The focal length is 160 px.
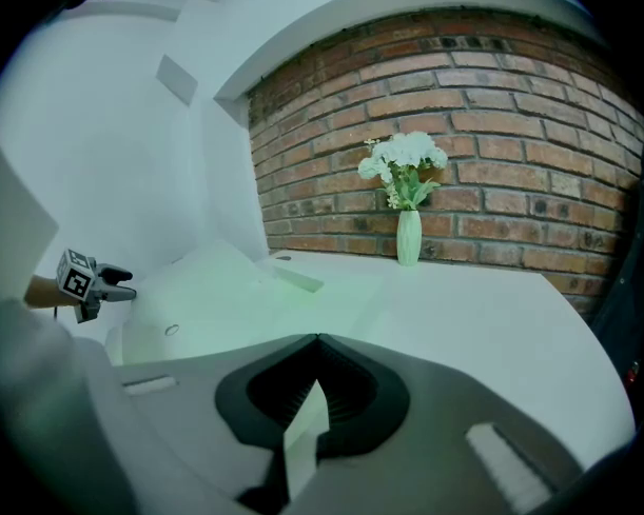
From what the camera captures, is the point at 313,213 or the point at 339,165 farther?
the point at 313,213

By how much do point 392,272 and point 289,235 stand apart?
0.39 meters

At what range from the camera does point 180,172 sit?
1.283 feet

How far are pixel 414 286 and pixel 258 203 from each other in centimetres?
63.0

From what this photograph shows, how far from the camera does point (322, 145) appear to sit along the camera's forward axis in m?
0.40

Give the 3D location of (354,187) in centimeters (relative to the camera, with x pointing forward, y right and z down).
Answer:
(39.6, 8.7, -18.4)

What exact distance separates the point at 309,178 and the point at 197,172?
397 mm

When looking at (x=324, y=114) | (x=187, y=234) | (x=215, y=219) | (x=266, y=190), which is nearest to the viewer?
(x=324, y=114)

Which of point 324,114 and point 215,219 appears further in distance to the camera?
point 215,219

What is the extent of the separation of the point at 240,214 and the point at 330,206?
0.36 meters

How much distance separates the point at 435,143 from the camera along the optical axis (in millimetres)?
259

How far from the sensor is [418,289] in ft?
0.86

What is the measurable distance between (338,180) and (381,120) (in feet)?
0.62

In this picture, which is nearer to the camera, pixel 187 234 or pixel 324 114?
pixel 324 114

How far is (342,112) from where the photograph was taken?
33.6 cm

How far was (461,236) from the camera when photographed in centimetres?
29.4

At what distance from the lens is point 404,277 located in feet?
1.01

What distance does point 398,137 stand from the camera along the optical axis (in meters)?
0.22

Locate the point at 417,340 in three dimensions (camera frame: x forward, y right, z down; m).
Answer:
(0.169, 0.120, 0.104)

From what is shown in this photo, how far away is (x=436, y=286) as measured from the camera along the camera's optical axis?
0.26 m

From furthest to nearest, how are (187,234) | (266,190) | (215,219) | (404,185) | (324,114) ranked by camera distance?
(266,190) → (215,219) → (187,234) → (324,114) → (404,185)

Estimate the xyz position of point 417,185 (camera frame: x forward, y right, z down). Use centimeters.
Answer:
(27.3, 19.1, -14.2)

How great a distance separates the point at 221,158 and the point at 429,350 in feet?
2.51
